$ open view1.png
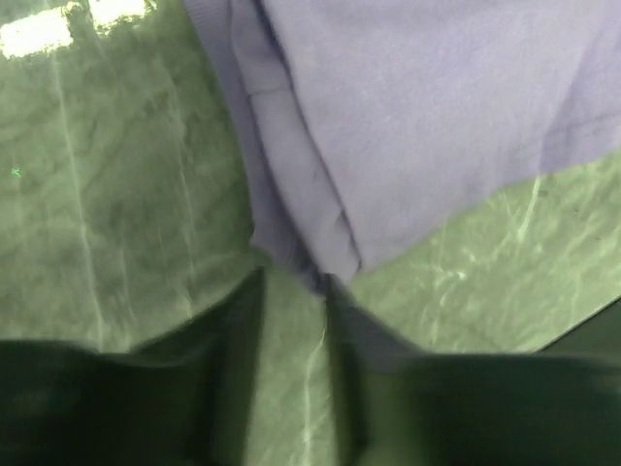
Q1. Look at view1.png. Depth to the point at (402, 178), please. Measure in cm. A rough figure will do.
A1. approximately 17 centimetres

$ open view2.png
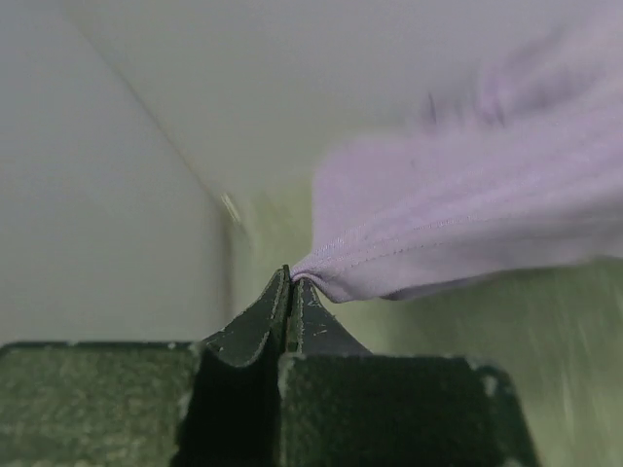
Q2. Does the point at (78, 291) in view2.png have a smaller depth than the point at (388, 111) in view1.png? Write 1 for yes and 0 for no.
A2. 0

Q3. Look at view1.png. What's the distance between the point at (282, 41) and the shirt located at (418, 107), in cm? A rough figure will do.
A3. approximately 7 centimetres

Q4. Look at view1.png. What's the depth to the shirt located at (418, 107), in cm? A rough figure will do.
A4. approximately 16 centimetres

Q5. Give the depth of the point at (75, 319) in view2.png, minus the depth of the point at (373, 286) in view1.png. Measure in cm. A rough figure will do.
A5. 5 centimetres

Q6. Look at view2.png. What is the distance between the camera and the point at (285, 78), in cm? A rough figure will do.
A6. approximately 41 centimetres

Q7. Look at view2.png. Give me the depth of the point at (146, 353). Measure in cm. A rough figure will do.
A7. approximately 3 centimetres

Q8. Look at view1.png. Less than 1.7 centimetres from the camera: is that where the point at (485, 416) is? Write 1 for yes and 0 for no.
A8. 0

